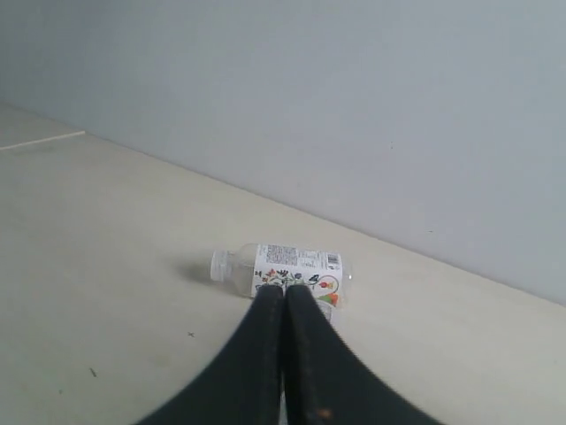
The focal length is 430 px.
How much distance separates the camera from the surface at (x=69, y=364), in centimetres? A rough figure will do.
About 44 cm from the camera.
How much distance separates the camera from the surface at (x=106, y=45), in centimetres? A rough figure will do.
About 96 cm from the camera.
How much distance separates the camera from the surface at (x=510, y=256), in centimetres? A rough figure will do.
About 66 cm from the camera.
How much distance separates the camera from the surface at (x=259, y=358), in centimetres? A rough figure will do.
About 8 cm from the camera.
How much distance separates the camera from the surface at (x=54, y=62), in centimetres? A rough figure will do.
About 107 cm from the camera.
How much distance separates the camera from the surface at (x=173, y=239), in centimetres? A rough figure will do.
About 68 cm from the camera.
